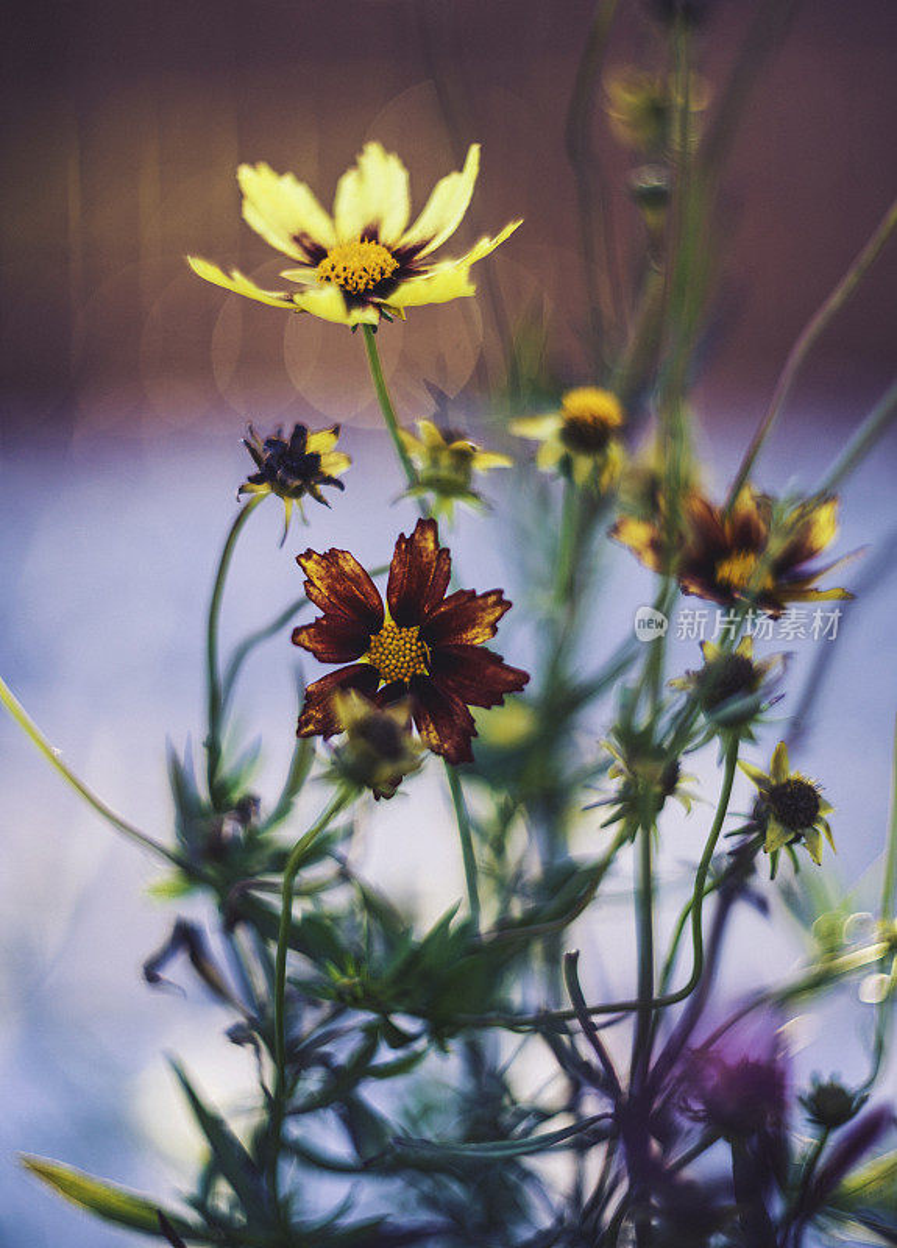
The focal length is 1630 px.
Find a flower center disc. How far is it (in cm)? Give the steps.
Location: (358, 265)
Endpoints: (317, 270), (398, 262)
Span in the image = √((398 − 317)² + (270 − 262)²) = 81 px
True span ≈ 1.2 cm
Depth = focal length × true span ÷ span in the image = 1630 × 1.2 ÷ 81 = 24.1 cm
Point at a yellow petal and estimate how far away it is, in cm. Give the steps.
Location: (448, 276)
Endpoints: (390, 306), (521, 223)
Span in the image = √((521 − 390)² + (306 − 223)²) = 155 px
True span ≈ 2.1 cm
Depth = focal length × true span ÷ span in the image = 1630 × 2.1 ÷ 155 = 22.1 cm
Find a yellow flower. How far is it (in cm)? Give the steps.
Location: (359, 241)
Endpoints: (191, 256), (518, 225)
Span in the image = √((518 − 191)² + (256 − 225)²) = 328 px
True span ≈ 4.9 cm
Depth = focal length × true span ÷ span in the image = 1630 × 4.9 ÷ 328 = 24.4 cm
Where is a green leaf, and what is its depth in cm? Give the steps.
Location: (501, 1145)
Endpoints: (393, 1147), (607, 1128)
Span in the image = √((607 − 393)² + (1147 − 1128)²) = 215 px
True span ≈ 2.8 cm
Depth = focal length × true span ÷ span in the image = 1630 × 2.8 ÷ 215 = 21.2 cm
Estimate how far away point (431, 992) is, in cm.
23.3
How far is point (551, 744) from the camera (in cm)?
28.5
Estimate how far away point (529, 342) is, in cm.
32.0
